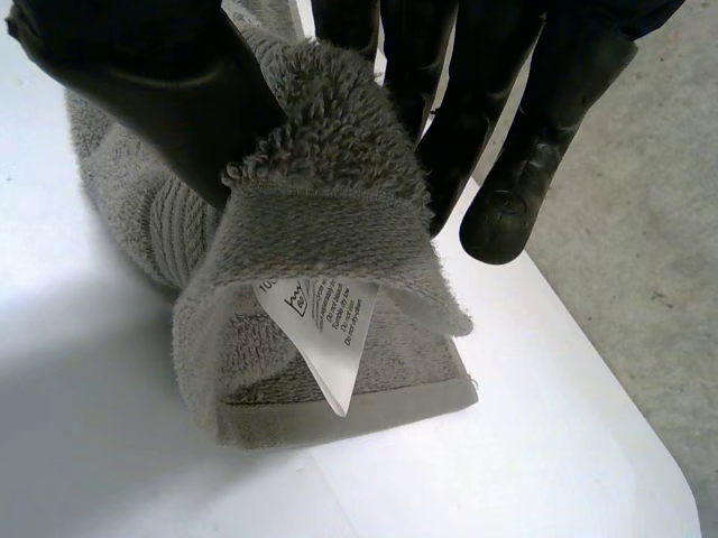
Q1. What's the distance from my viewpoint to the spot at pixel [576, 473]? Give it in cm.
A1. 39.2 centimeters

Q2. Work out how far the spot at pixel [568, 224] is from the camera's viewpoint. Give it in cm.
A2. 62.1 centimeters

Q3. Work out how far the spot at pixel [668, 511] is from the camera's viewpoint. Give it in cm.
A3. 48.5 centimeters

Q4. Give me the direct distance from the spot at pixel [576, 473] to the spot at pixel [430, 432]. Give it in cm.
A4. 19.2 centimeters

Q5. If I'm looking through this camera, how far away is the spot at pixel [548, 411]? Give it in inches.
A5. 17.0 inches

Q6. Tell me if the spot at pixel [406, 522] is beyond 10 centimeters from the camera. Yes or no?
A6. Yes

